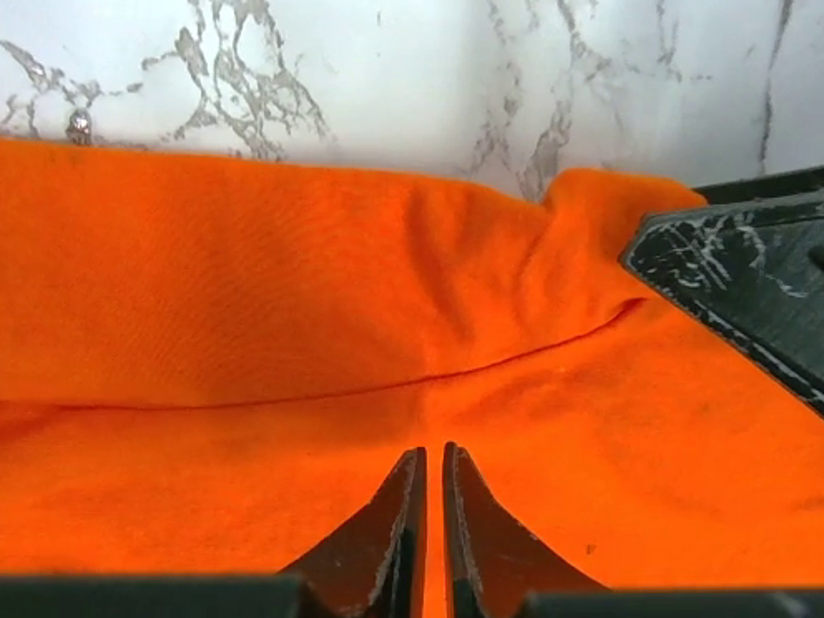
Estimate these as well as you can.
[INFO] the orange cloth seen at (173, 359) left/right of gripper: left
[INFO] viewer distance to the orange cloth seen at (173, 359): 15 centimeters
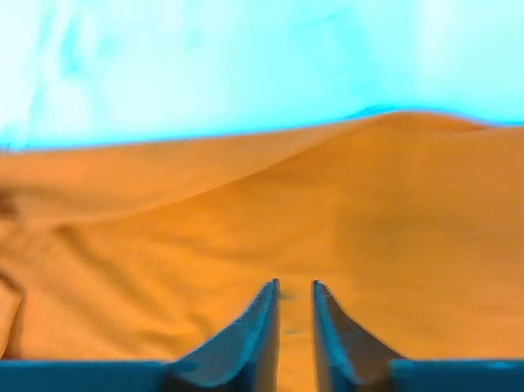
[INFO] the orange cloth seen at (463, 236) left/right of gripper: right
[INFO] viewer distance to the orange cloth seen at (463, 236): 18 centimeters
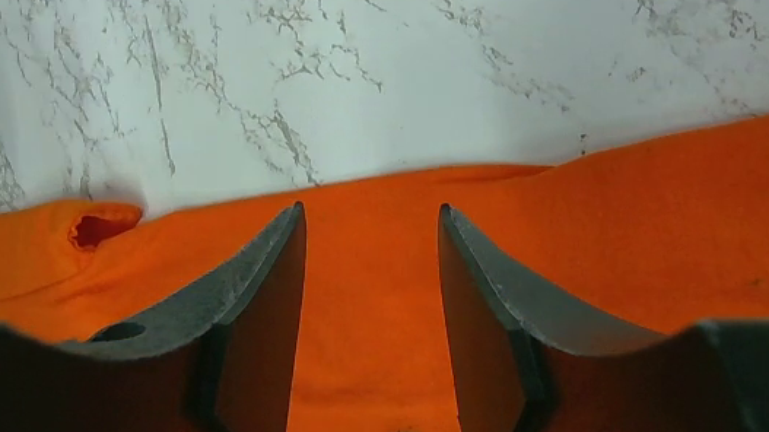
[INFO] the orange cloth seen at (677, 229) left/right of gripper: right
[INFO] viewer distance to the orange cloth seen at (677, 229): 19 centimeters
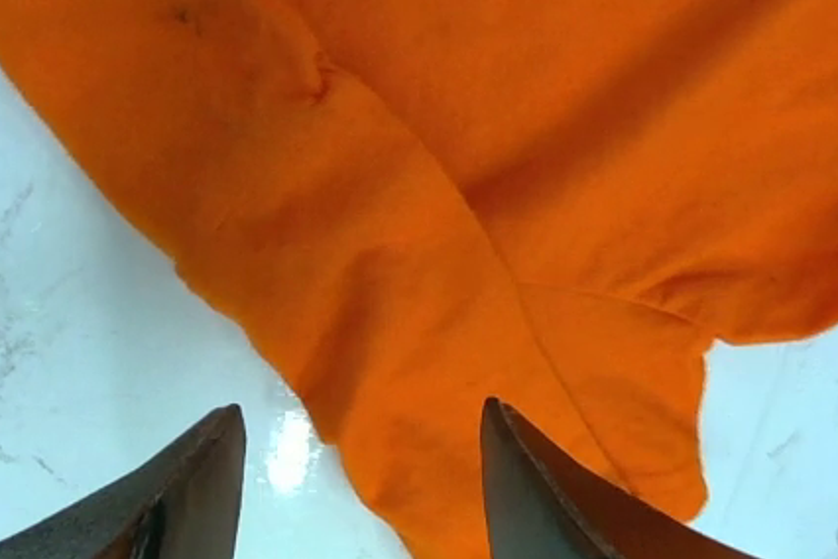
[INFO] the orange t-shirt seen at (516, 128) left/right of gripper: right
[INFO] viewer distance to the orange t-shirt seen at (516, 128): 19 centimeters
